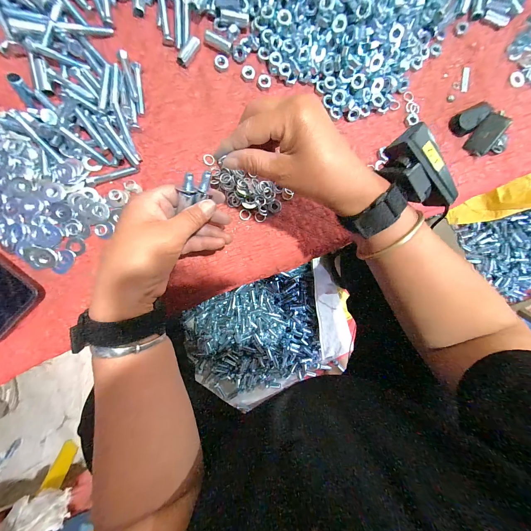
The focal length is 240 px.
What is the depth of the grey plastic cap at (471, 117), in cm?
32.4
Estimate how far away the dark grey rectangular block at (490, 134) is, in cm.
32.6
